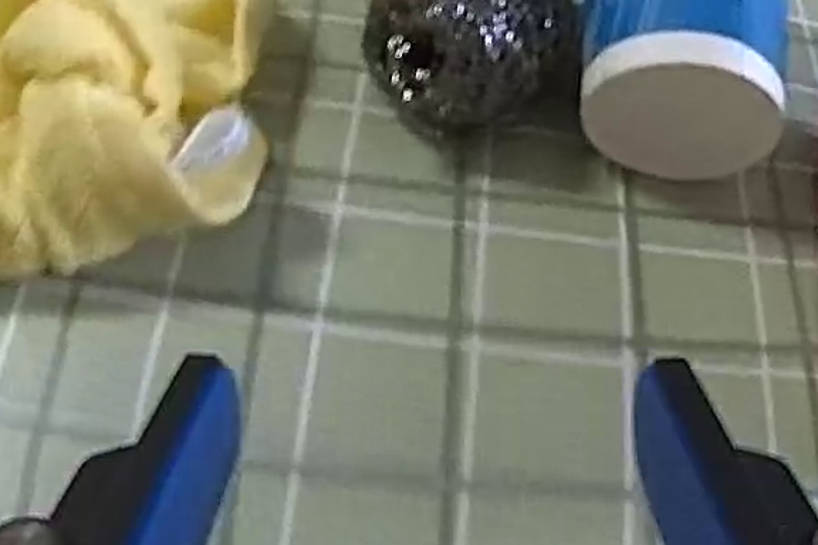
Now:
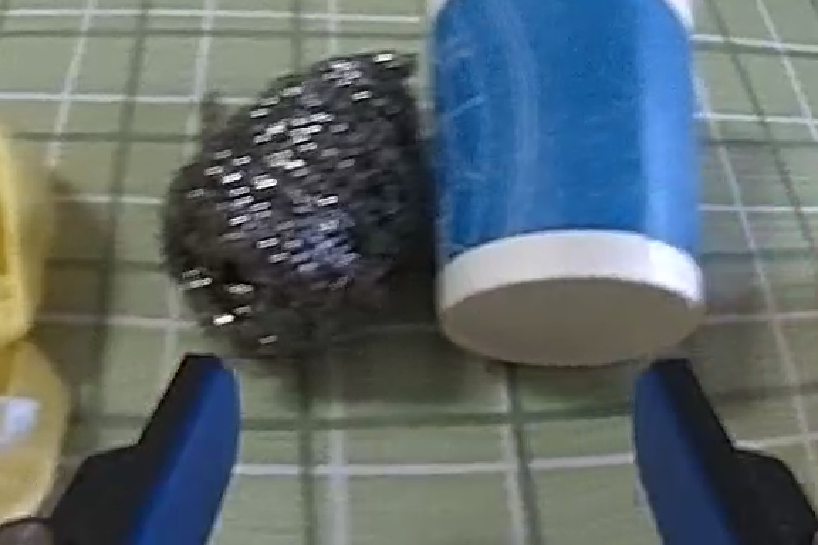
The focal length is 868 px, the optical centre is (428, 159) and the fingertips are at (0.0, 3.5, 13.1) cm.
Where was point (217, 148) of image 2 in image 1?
out of view
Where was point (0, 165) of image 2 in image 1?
out of view
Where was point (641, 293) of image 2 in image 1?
[742, 88]
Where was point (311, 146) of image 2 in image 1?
out of view
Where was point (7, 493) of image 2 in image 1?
[216, 195]
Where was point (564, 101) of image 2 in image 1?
out of view
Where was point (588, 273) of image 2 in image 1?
[703, 62]
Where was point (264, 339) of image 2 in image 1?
[442, 107]
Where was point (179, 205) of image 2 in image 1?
out of view
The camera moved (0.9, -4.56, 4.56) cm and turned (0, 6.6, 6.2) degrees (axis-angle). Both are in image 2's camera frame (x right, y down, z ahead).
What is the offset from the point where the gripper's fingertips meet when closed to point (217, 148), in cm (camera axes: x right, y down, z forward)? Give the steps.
In image 1: out of view, so can't triangulate
Estimated depth ≈ 16.3 cm
Right of the camera = (x − centre x) × depth ÷ focal length = (217 − 428) × 16.3 ÷ 868 = -4.0 cm
Down from the camera = (y − centre y) × depth ÷ focal length = (148 − 159) × 16.3 ÷ 868 = -0.2 cm
From the fingertips = (right, down, depth) − fingertips = (-4.0, -0.2, 16.3) − (0.0, 3.5, 13.1) = (-4.0, -3.7, 3.2) cm
If I closed now, would that point be between the fingertips? no
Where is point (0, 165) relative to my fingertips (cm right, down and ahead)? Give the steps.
In image 1: out of view, so can't triangulate
Estimated depth ≈ 16.5 cm
Right of the camera ≈ -8.9 cm
Down from the camera ≈ 0.1 cm
From the fingertips = (right, down, depth) − fingertips = (-8.9, 0.1, 16.5) − (0.0, 3.5, 13.1) = (-8.9, -3.4, 3.4) cm
If I closed now, would that point be between the fingertips? no
